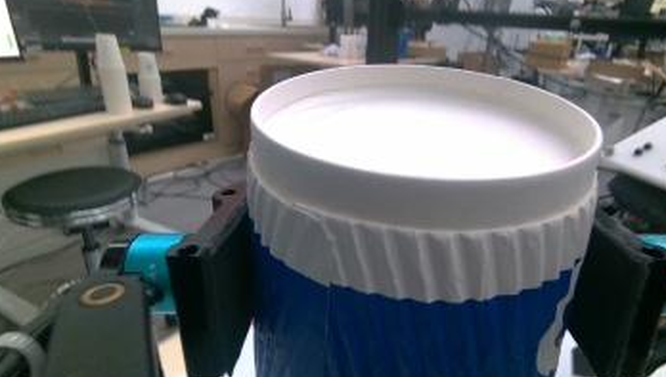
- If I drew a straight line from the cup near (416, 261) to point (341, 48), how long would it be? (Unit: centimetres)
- ~241.8 cm
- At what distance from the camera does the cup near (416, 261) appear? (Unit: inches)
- ~2.3 in
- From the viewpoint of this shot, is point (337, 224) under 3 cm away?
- No
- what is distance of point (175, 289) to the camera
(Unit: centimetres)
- ~7.7 cm
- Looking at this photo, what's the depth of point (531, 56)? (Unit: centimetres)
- ~247.8 cm
